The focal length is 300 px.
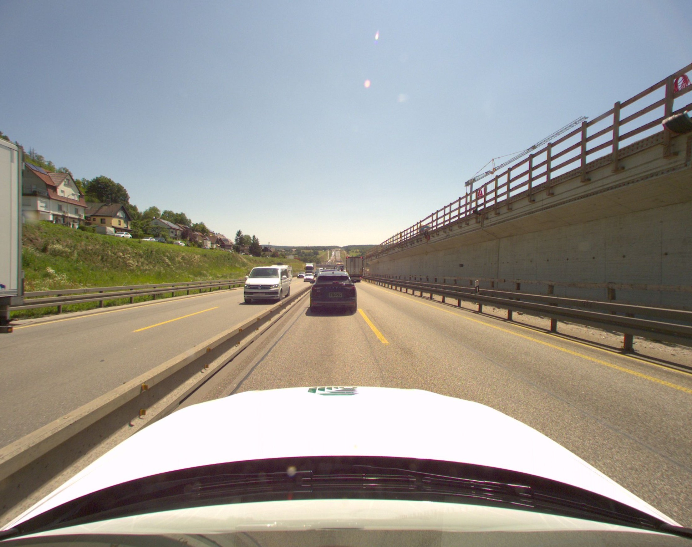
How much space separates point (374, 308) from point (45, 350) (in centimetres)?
1050

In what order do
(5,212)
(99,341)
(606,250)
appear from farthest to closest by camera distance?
1. (606,250)
2. (99,341)
3. (5,212)

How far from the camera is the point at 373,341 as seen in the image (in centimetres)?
679

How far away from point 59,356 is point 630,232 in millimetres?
15347

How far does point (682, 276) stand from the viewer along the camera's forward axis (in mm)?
8713

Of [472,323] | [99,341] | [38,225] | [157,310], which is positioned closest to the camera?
[38,225]

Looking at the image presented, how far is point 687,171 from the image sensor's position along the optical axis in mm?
7714

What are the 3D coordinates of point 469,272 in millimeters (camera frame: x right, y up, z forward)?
(8427, 59, 21490)

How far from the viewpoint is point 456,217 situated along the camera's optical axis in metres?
21.0

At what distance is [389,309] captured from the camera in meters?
12.5

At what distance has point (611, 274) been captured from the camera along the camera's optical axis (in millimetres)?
10810

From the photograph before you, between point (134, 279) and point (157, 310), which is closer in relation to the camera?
point (157, 310)

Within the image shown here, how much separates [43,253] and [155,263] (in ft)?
118

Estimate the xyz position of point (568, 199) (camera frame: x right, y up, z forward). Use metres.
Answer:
(7.91, 2.62, 11.31)

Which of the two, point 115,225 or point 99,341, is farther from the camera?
point 115,225

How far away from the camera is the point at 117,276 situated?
89.3ft

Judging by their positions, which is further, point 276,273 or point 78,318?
point 276,273

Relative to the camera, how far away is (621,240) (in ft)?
34.2

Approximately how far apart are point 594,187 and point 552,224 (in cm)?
318

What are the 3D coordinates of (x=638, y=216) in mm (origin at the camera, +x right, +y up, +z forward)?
(8976, 1730, 9915)

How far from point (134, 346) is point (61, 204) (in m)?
3.63

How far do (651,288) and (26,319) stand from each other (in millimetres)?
14080

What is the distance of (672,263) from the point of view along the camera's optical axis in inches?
352
